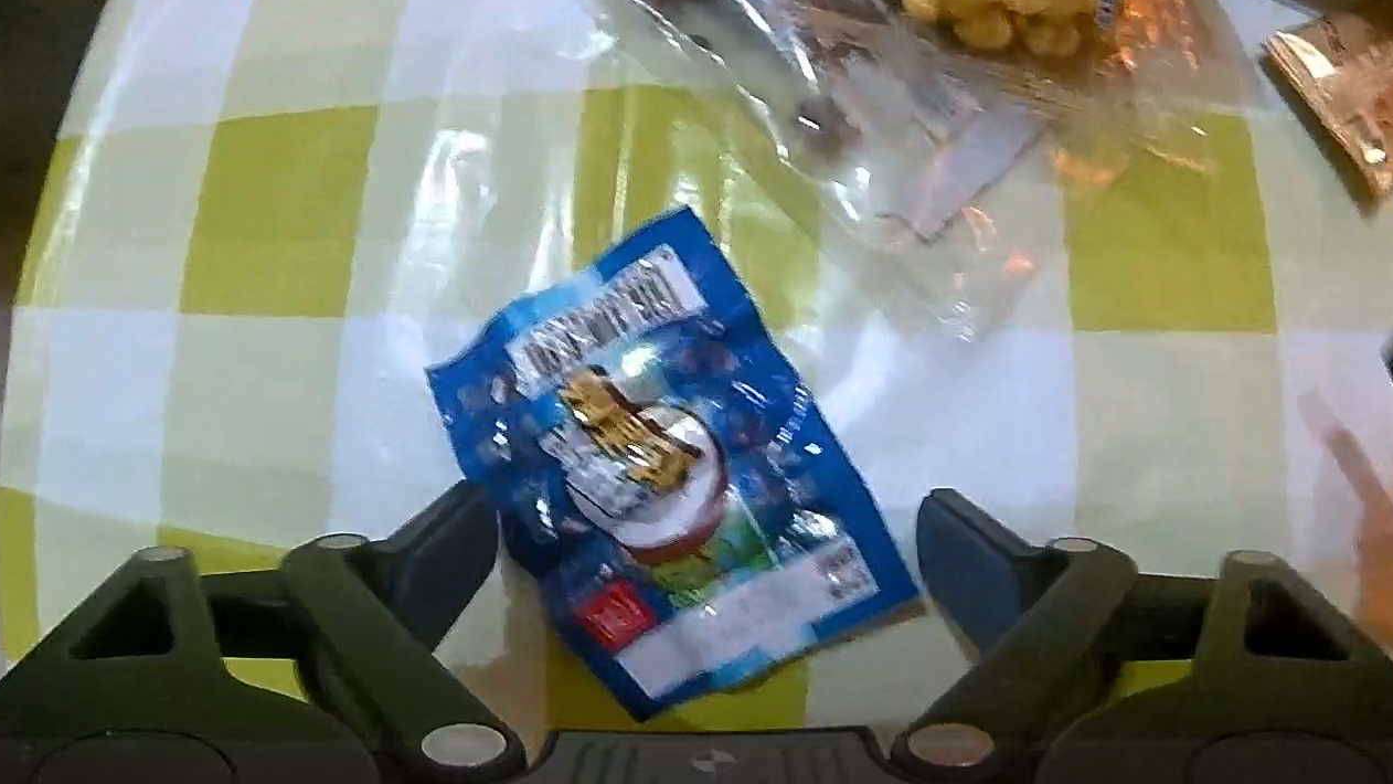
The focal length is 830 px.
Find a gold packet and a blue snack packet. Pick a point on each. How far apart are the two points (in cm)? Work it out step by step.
Gold packet: at (1354, 75), depth ≈ 16.3 cm
Blue snack packet: at (687, 509), depth ≈ 15.2 cm
Gap in the image plane ≈ 20.2 cm
Depth gap = 16.3 - 15.2 = 1.1 cm
Total distance = √(gap in the image plane² + depth gap²) = √(20.2² + 1.1²) = 20.2 cm
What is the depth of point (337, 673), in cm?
7.3
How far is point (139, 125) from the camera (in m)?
0.204
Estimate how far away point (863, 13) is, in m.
0.174
